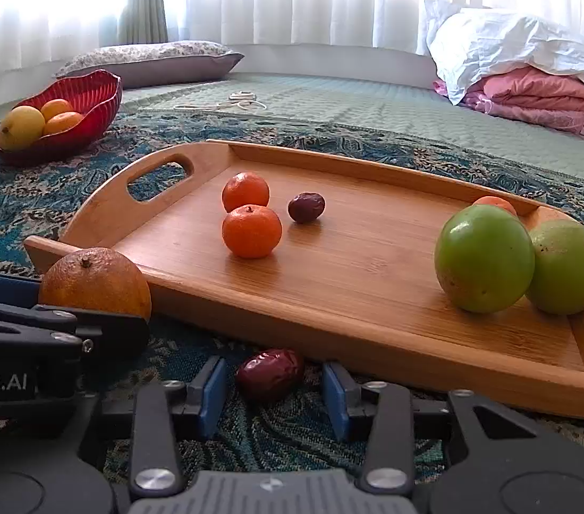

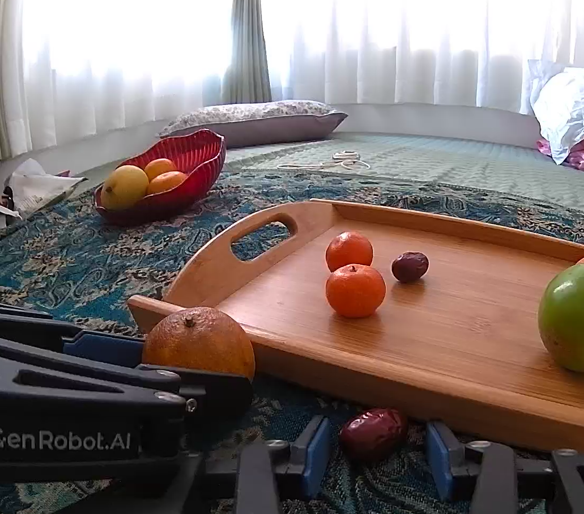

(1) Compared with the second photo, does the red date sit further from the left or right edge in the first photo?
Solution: right
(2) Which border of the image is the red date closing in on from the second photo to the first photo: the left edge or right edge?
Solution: left edge
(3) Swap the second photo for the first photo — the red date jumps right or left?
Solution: left
